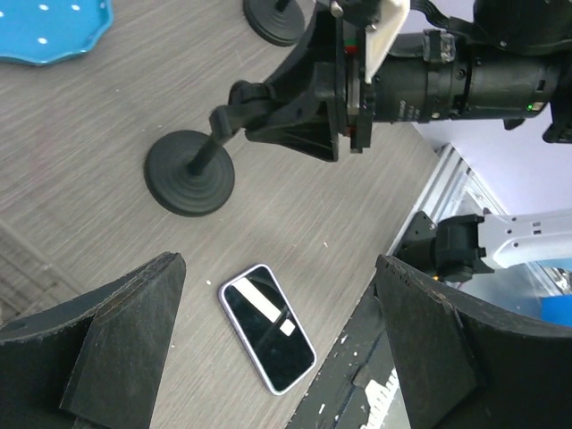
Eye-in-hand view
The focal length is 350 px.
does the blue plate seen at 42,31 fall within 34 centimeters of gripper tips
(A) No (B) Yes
A
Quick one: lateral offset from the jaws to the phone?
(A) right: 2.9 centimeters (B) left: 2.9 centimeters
B
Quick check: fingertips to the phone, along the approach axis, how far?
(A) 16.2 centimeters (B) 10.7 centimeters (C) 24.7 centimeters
B
